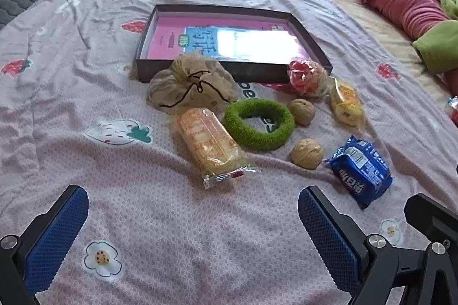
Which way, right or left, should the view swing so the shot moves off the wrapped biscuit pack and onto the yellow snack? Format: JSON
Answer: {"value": "right"}
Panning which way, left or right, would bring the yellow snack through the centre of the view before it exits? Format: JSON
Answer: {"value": "right"}
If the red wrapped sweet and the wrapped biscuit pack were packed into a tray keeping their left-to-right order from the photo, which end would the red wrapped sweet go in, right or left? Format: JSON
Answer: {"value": "right"}
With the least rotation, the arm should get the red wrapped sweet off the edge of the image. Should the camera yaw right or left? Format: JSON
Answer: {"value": "left"}
